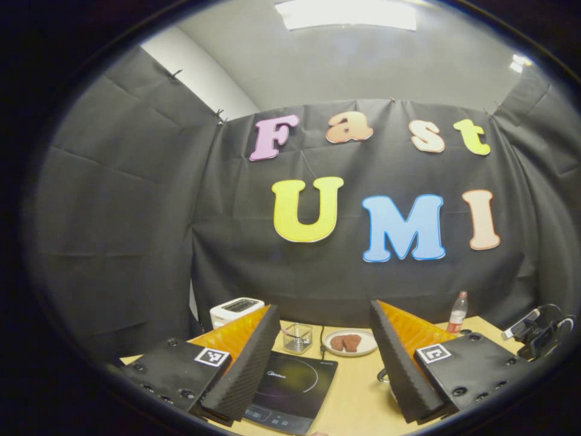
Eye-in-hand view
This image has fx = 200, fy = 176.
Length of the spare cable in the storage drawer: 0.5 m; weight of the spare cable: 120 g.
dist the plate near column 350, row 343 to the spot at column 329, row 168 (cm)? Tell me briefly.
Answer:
Around 93.2 cm, point to point.
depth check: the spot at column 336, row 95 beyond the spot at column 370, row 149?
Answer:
Yes
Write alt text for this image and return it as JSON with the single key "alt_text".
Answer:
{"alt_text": "Fisheye view of a gripper above a table with a black cooktop and a plate of food, in front of a black curtain with colorful letters."}
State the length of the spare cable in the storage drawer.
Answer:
0.5 m
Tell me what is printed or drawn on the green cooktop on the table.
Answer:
The cooktop is black, not green; it has a circle outline and light markings.
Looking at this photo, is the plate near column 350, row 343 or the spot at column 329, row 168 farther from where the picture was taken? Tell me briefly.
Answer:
The spot at column 329, row 168, it's more distant.
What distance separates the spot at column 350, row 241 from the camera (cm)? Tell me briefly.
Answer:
Roughly 83.2 cm from the viewpoint.
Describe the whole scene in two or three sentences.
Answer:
A wide-angle view shows a two-fingered gripper reaching over a light wooden table that holds a black cooktop, a plate of brownish-red food, a clear container, a white appliance and a bottle. Behind the table hangs a black cloth with colorful letters spelling "Fast UMI". A bright ceiling light is visible at the top.
